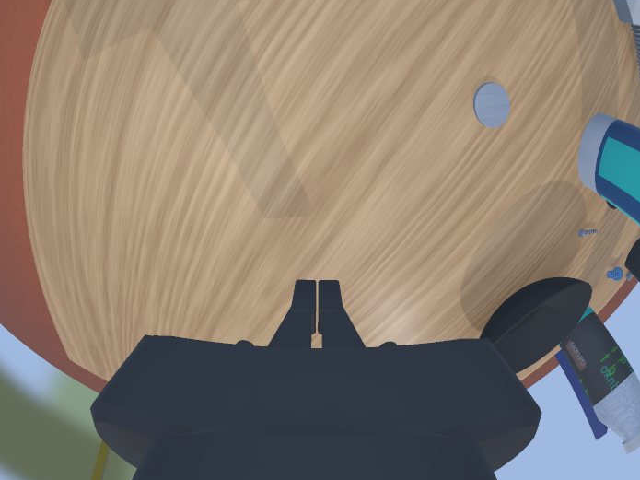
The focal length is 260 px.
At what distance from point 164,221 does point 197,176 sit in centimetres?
3.2

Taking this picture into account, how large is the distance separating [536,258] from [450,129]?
120mm

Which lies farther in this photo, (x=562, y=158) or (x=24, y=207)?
(x=24, y=207)

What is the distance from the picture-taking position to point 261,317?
0.151 meters

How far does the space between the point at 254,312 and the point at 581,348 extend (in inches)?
11.95

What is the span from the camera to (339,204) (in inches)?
4.44

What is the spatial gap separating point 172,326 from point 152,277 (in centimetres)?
4.6

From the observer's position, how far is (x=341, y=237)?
0.400 feet

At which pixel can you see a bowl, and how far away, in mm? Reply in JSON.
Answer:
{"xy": [540, 322], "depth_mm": 170}

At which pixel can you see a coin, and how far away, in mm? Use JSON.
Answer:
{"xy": [491, 105], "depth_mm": 86}

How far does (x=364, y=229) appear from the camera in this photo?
12.0cm

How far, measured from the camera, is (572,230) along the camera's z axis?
0.419ft

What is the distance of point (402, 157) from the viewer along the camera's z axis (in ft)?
0.333

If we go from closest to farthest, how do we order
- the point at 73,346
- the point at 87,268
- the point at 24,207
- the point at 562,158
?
the point at 562,158
the point at 87,268
the point at 73,346
the point at 24,207

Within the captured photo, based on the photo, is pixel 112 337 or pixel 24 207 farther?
pixel 24 207

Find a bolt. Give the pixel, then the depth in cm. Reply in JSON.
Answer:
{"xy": [583, 232], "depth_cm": 12.3}

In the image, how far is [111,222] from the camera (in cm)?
11.0

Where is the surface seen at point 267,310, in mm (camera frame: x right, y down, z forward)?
(-31, 41, 148)

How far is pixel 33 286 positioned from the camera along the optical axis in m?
1.183

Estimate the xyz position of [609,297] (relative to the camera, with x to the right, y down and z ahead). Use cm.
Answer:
(39.7, 7.9, 19.5)
